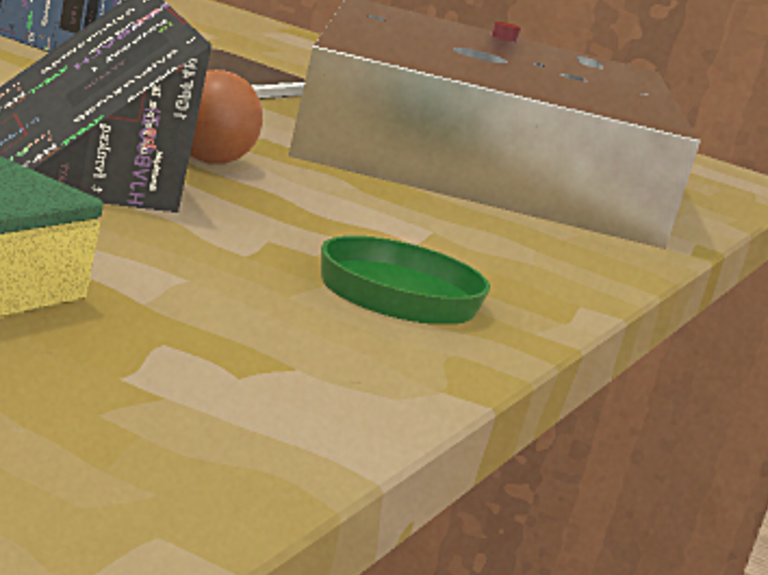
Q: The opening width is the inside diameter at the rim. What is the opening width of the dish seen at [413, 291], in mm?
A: 64 millimetres.
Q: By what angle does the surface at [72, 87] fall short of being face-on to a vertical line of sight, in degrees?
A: 44 degrees.
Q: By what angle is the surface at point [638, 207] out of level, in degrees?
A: 90 degrees.
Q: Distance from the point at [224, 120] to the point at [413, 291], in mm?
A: 151 millimetres.
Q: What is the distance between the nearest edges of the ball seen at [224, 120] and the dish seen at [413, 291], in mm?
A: 109 millimetres.
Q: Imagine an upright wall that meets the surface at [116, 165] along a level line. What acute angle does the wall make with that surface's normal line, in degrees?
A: 90 degrees.
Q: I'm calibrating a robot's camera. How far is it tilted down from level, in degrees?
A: 17 degrees.
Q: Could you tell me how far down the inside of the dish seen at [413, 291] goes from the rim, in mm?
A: 9 millimetres.
